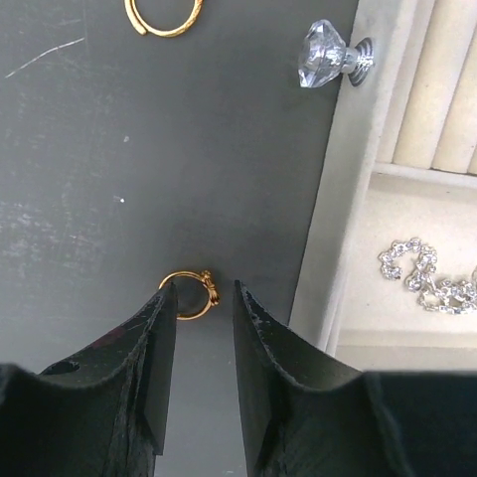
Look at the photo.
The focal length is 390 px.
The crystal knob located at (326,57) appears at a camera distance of 112 mm.
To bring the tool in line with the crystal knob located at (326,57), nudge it right.
